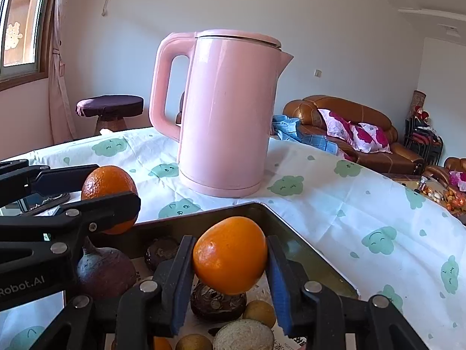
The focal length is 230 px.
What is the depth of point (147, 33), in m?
1.816
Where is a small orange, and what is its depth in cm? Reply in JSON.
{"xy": [230, 253], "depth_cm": 9.5}
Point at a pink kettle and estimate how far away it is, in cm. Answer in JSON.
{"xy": [235, 69], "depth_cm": 26.1}
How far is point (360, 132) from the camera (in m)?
2.301
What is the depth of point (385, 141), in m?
2.468
